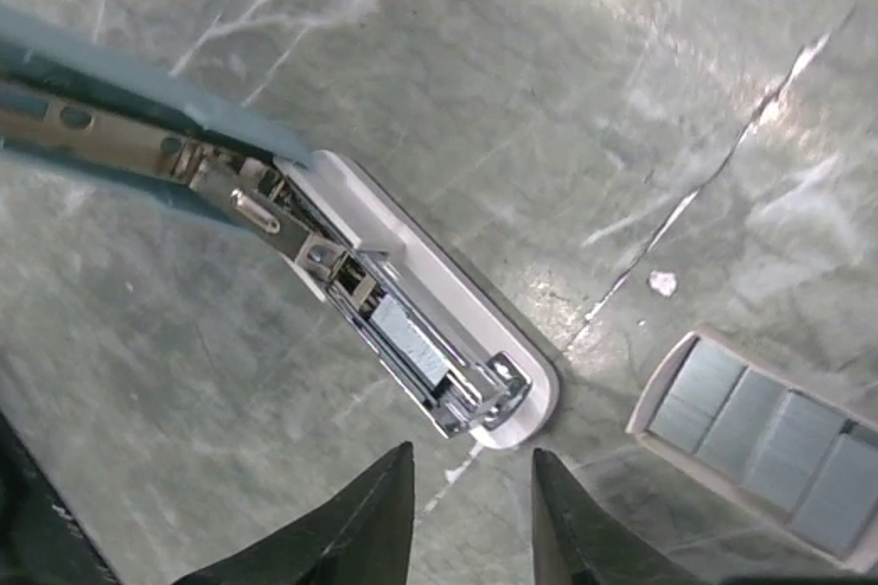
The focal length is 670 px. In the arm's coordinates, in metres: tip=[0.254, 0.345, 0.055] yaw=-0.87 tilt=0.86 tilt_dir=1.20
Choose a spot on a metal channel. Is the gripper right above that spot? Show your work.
Metal channel: at (406, 343)
Where the gripper would land: (535, 436)
Gap right in the image ≈ -0.028 m
Gap up in the image ≈ 0.025 m
Image right, in the arm's axes = (cos(yaw), sin(yaw)) = (cos(-0.87), sin(-0.87)) = (0.645, -0.764)
Image up, in the arm's axes = (-sin(yaw), cos(yaw)) = (0.764, 0.645)
Move = gap right × image right + gap up × image up = -0.028 × (0.645, -0.764) + 0.025 × (0.764, 0.645) = (0.001, 0.038) m
Target = tip + move = (0.254, 0.345) + (0.001, 0.038) = (0.255, 0.383) m
Length of the move = √(0.001² + 0.038²) = 0.038 m
Lined up (within 0.02 m)? 0.038 ≥ 0.02, so no
